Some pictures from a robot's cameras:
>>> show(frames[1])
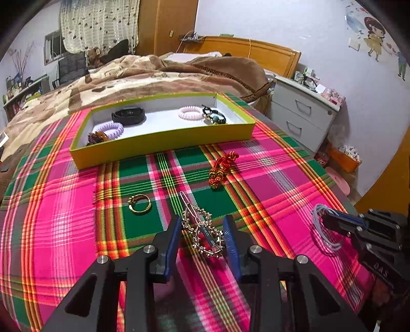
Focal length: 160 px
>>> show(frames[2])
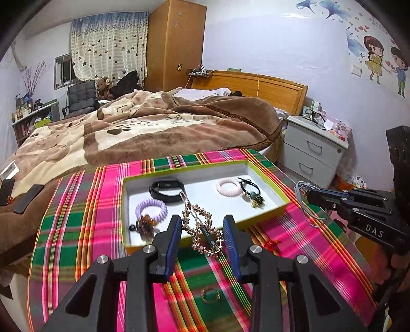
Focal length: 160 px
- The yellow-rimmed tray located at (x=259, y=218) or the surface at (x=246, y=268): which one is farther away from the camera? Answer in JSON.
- {"estimate": "yellow-rimmed tray located at (x=259, y=218)"}
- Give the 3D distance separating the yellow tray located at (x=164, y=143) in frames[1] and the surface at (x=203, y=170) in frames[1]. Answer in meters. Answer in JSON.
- {"estimate_m": 0.065}
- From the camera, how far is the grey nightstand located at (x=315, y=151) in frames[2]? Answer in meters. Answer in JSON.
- {"estimate_m": 0.728}
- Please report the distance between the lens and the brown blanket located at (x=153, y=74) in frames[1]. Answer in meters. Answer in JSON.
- {"estimate_m": 0.807}
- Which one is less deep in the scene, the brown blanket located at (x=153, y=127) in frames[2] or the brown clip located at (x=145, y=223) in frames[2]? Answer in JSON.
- {"estimate": "brown clip"}
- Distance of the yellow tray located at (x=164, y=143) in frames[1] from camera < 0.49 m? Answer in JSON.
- {"estimate": true}
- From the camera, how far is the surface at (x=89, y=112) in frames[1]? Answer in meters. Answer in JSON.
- {"estimate_m": 0.228}
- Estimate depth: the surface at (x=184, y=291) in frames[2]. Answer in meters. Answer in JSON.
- {"estimate_m": 0.156}
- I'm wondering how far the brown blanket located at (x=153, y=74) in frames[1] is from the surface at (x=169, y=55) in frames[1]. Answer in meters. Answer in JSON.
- {"estimate_m": 1.053}
